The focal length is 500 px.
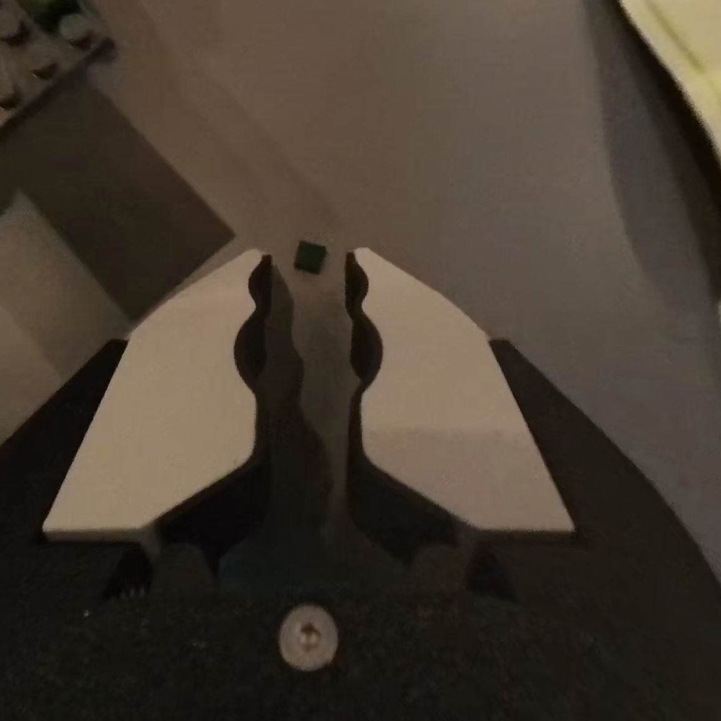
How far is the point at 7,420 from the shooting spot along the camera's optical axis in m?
0.14

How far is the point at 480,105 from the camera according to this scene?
0.15 m

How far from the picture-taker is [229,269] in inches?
4.38

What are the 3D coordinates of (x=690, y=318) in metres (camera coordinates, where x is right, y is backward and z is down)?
(0.097, -0.159, -0.015)

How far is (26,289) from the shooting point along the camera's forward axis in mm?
137

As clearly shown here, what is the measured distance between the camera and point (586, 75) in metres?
0.16

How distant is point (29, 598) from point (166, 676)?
2.0 centimetres

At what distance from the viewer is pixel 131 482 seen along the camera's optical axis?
69 millimetres

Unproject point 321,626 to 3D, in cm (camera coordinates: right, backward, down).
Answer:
(-0.5, -5.6, 2.6)

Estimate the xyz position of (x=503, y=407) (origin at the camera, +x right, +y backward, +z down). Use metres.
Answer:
(0.022, -0.085, 0.006)

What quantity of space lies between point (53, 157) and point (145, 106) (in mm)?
33

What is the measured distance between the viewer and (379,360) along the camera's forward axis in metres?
0.09

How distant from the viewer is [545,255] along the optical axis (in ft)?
0.51

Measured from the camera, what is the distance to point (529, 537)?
6.9cm

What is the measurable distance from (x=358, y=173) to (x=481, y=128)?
1.67 inches
